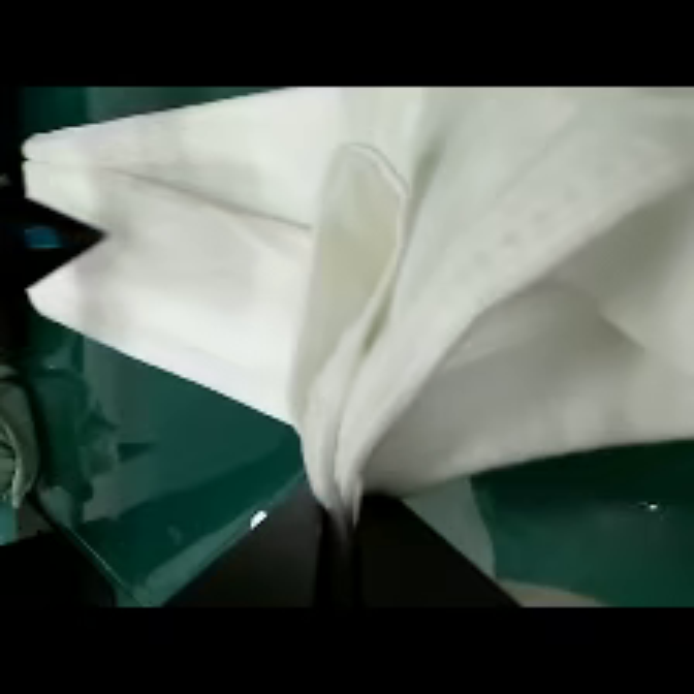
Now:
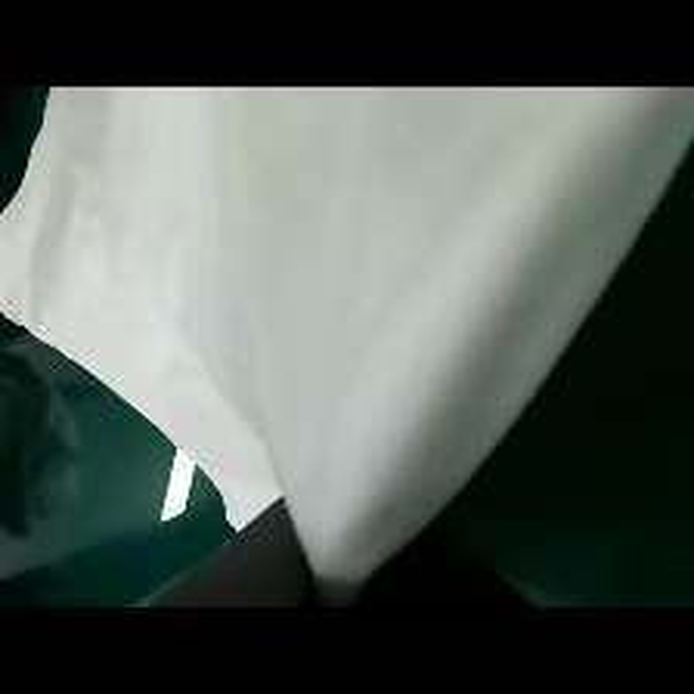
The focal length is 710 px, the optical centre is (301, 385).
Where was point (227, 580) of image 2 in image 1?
on the gripper
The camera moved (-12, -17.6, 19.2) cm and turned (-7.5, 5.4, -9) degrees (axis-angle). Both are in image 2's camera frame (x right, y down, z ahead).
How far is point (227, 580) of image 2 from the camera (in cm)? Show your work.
In image 1: it moves with the camera, so can't triangulate
Depth by eye ≈ 11.0 cm
